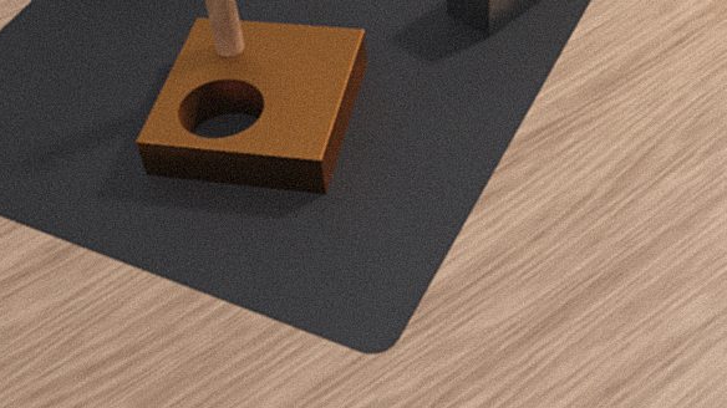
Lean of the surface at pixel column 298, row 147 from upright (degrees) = 90
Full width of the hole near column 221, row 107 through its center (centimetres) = 3.6
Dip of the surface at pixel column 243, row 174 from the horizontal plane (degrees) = 90
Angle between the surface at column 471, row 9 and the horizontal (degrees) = 90
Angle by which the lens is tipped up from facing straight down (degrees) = 43
